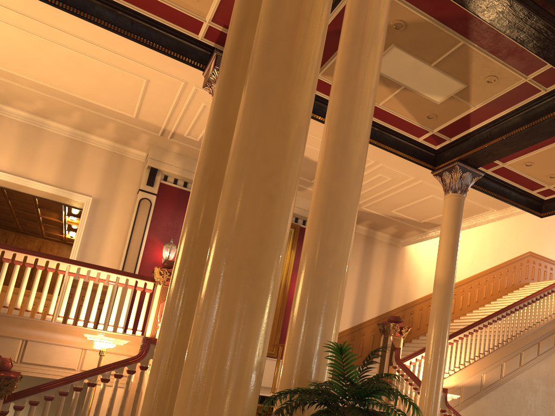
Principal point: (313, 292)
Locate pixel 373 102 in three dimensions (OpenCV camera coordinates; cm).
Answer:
(41, -140, 348)

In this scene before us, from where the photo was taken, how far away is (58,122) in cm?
992

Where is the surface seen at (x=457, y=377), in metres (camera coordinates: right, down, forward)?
(2.93, 1.73, 9.56)

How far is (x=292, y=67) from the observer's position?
7.19 feet

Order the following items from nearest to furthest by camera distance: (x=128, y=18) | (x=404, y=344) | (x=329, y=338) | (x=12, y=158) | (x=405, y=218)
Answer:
(x=329, y=338) < (x=128, y=18) < (x=12, y=158) < (x=405, y=218) < (x=404, y=344)

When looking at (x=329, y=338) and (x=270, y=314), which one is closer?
(x=270, y=314)

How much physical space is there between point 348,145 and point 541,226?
16.0m

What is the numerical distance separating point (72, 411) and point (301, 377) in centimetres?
355

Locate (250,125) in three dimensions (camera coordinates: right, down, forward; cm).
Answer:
(-30, -76, 214)

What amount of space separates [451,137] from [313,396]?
22.4 feet

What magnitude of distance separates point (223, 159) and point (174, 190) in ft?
27.9

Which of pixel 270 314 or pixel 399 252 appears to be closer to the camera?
pixel 270 314

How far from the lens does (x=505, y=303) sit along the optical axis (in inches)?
579

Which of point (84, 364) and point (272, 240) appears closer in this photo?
point (272, 240)

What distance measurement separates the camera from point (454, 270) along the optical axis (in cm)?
798

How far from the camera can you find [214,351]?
6.35ft

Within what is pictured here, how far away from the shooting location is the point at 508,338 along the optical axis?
34.1 feet

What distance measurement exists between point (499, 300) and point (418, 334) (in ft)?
10.7

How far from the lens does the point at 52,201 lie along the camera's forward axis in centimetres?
1034

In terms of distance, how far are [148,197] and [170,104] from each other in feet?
8.32

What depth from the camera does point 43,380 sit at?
1400 cm

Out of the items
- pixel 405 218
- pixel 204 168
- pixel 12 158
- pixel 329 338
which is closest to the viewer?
pixel 204 168

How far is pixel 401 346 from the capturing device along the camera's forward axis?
890 cm
